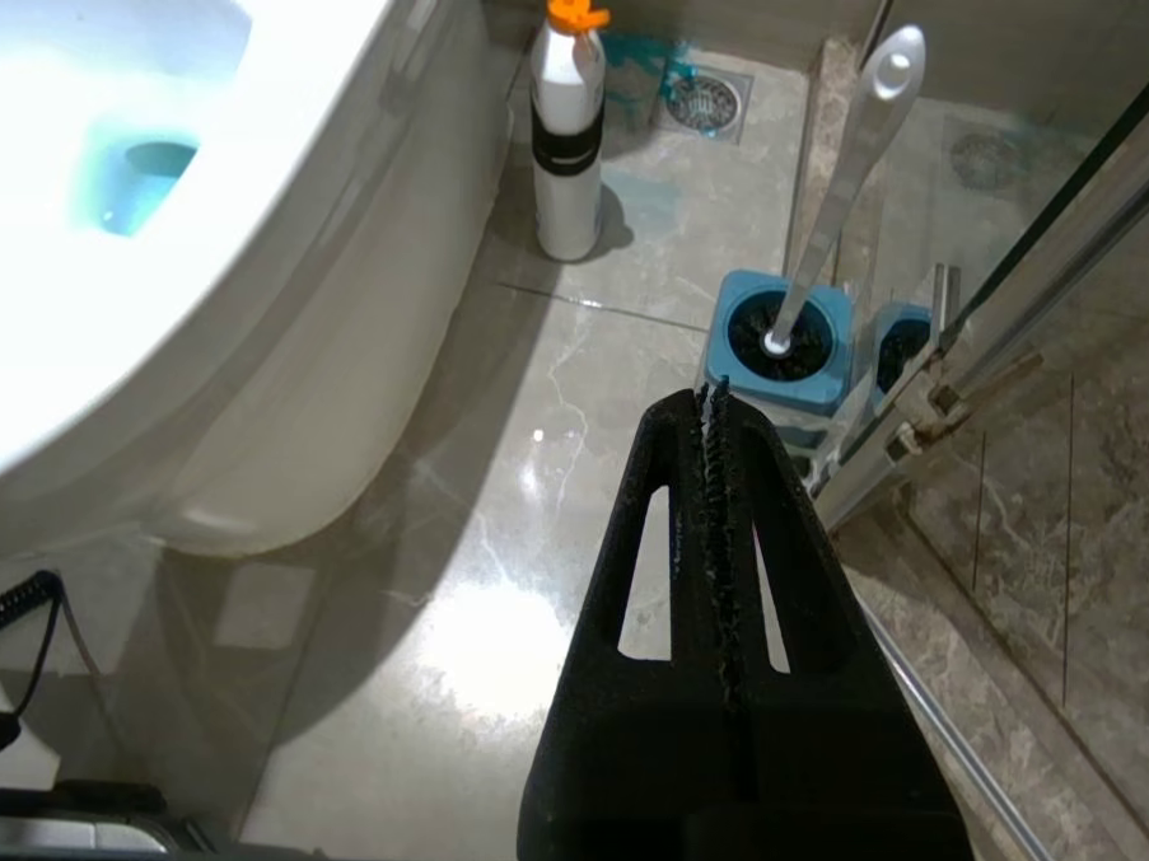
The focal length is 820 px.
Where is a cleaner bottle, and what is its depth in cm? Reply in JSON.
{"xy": [569, 55], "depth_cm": 60.0}
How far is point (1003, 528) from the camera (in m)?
0.718
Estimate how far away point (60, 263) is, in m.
0.526
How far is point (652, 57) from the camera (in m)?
0.925
